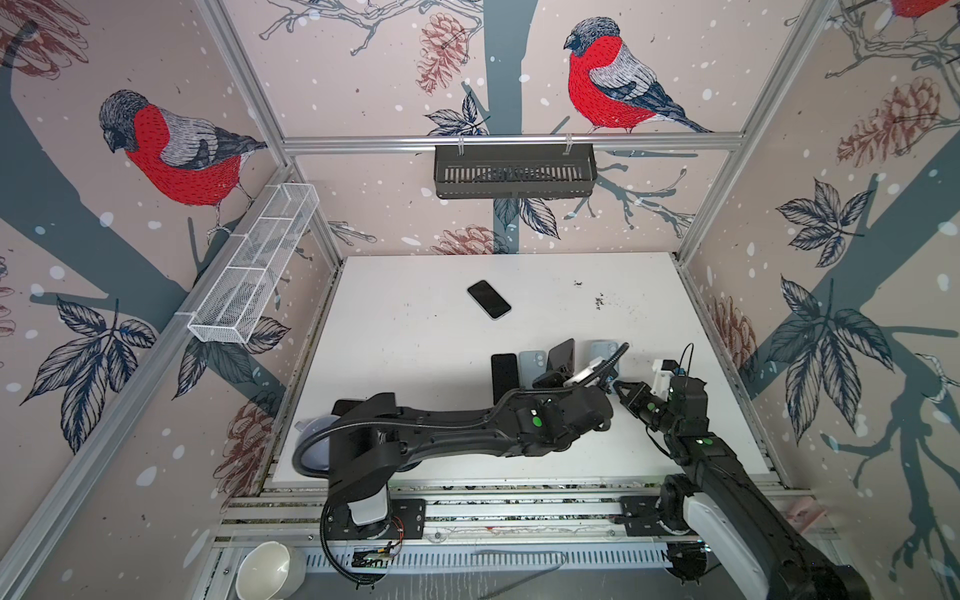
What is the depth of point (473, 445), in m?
0.496
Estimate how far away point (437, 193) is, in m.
0.945
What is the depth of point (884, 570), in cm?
63.5
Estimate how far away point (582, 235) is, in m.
1.243
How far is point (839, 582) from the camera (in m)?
0.409
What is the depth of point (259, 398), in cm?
88.3
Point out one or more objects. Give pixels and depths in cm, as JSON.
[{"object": "white bowl", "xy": [269, 571], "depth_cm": 68.5}, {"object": "black phone", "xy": [494, 304], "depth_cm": 114.7}]
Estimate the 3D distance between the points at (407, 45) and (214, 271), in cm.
63.6
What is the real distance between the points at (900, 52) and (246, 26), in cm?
122.2
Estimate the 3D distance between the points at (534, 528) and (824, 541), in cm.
57.3
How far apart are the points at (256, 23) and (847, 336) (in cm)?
134.3
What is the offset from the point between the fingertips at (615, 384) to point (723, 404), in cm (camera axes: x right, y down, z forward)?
29.2, 6.4, 5.0
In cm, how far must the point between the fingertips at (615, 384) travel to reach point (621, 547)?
32.3
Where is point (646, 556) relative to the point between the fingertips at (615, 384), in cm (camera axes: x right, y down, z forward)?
0.3, 28.9, -17.1
